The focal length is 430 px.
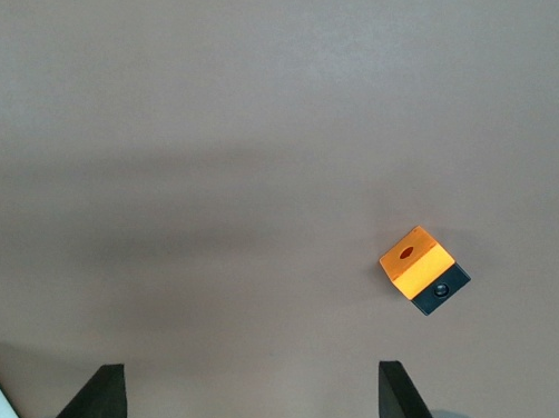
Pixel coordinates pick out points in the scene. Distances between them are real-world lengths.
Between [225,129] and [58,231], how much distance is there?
263 mm

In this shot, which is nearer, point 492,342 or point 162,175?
point 162,175

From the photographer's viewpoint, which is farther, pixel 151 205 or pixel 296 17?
pixel 151 205

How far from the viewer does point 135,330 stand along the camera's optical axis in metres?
0.608

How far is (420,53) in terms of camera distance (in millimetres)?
512

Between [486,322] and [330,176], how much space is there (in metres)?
0.311

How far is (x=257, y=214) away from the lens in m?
0.563

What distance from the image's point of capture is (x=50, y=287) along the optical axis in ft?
1.936

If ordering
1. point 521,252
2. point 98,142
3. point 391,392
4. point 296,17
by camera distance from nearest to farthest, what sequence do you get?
point 391,392 → point 296,17 → point 98,142 → point 521,252

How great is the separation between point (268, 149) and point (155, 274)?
0.230m

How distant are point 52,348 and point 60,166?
269 mm

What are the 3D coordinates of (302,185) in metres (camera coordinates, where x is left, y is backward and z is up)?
(-0.029, -0.553, 0.031)

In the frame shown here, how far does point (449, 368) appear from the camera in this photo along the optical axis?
2.053 feet

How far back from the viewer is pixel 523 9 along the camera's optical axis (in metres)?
0.499

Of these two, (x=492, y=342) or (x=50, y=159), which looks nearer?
(x=50, y=159)

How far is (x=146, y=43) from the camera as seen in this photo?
50.9 cm

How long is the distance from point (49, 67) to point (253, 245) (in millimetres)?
331

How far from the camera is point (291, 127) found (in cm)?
53.4

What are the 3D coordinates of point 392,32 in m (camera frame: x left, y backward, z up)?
(-0.133, -0.506, 0.208)

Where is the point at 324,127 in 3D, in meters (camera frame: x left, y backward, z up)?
(-0.056, -0.534, 0.101)

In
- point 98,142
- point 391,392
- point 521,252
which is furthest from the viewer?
point 521,252

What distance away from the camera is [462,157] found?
1.785 feet

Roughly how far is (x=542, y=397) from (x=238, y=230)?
1.717 feet
